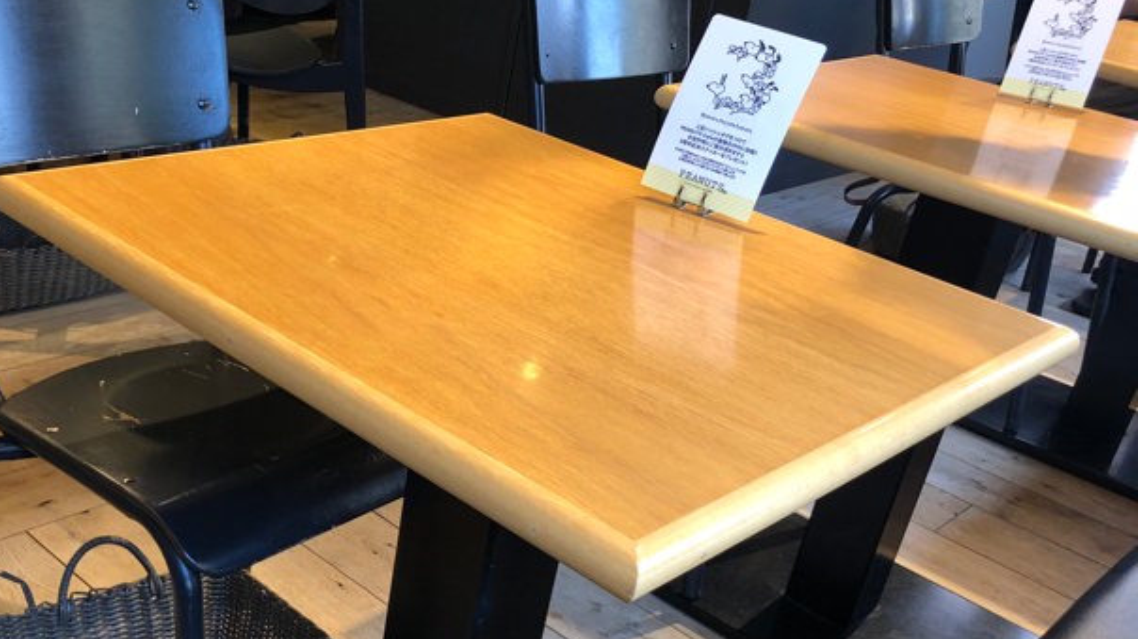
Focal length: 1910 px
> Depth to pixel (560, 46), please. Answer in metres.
2.27 m
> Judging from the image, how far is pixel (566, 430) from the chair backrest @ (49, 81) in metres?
0.76 m
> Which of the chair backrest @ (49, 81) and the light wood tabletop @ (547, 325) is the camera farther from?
The chair backrest
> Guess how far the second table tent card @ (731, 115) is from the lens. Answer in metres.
1.77 m
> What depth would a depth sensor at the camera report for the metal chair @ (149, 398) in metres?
1.91 m
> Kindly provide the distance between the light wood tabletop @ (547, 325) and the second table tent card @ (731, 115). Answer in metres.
0.36 m
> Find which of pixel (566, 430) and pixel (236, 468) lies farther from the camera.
Pixel (236, 468)
